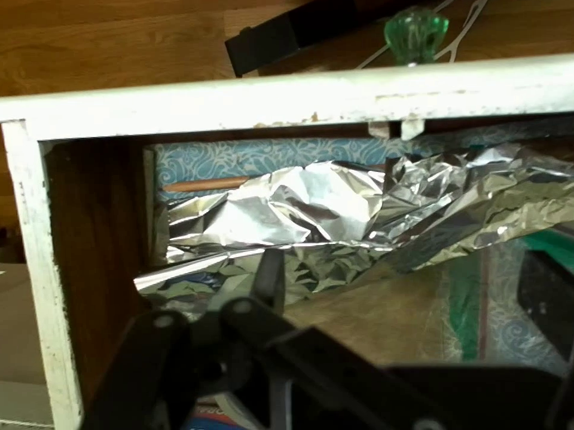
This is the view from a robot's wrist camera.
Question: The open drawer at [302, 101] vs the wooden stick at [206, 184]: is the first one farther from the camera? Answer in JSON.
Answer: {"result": false}

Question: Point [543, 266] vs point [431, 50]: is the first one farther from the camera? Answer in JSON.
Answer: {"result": false}

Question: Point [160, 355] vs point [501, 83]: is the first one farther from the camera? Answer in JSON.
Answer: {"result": false}

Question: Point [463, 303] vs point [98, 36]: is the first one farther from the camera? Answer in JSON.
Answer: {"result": false}

